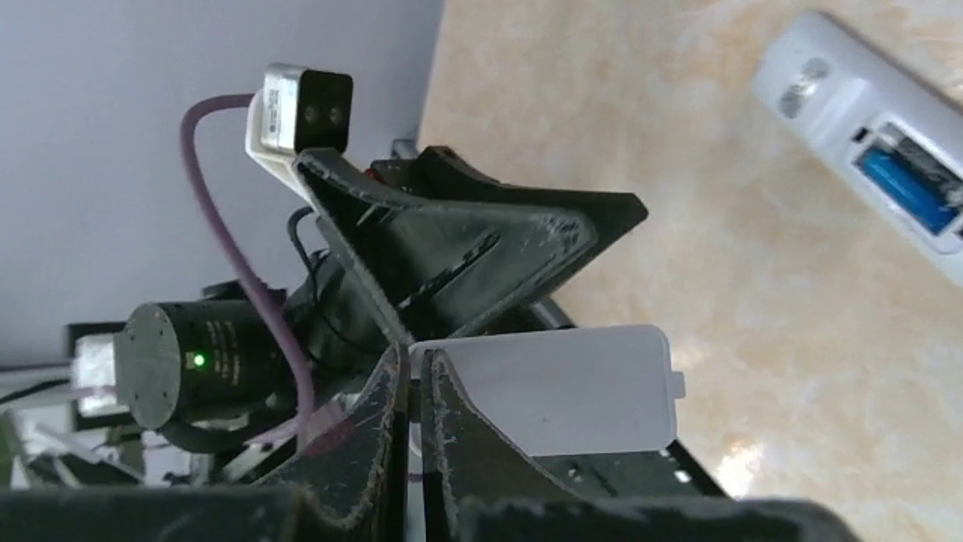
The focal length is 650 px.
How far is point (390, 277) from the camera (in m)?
0.257
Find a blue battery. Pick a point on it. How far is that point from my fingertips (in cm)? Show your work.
Where the fingertips would meet: at (419, 359), depth ≈ 14.9 cm
Blue battery: at (912, 190), depth ≈ 25.2 cm
Forward = object depth - fingertip depth = 25.2 - 14.9 = 10.3 cm
Right of the fingertips ≈ 19.1 cm
Down from the fingertips ≈ -5.1 cm
Distance = sqrt(forward^2 + right^2 + down^2) = sqrt(10.3^2 + 19.1^2 + (-5.1)^2) = 22.3 cm
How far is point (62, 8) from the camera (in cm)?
55.3
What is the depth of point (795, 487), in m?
0.327
